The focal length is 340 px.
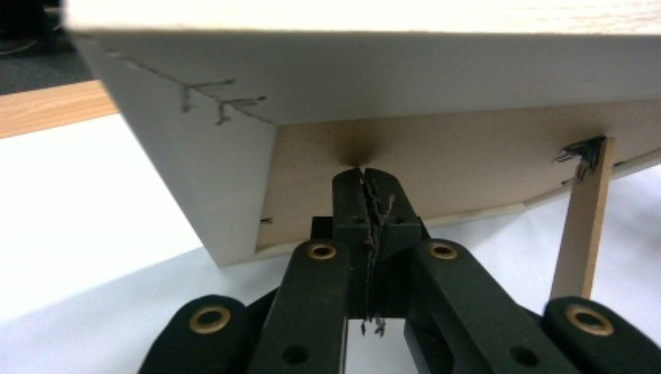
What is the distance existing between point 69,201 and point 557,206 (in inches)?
15.27

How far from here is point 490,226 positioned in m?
0.272

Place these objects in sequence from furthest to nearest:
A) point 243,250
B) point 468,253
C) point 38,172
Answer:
1. point 38,172
2. point 243,250
3. point 468,253

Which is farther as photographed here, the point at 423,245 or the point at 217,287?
the point at 217,287

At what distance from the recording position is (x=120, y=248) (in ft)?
0.716

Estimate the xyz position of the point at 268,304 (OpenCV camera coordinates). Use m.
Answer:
(-0.013, 0.025, 0.072)

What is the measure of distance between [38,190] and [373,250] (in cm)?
27.0

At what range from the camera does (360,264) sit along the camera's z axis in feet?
0.266

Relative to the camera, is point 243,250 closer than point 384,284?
No

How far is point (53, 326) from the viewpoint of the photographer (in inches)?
7.20

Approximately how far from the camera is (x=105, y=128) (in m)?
0.290

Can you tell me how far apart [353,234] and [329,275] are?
1.6cm

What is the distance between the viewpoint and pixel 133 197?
24.6cm

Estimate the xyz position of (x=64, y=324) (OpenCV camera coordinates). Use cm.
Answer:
(-14.6, 7.6, 18.4)

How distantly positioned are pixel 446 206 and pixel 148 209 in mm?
210

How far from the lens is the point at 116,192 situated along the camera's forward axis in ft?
0.810

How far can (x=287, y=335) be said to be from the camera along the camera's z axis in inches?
2.05

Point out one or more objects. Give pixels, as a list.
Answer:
- brown backing board [470, 164]
- leg [585, 226]
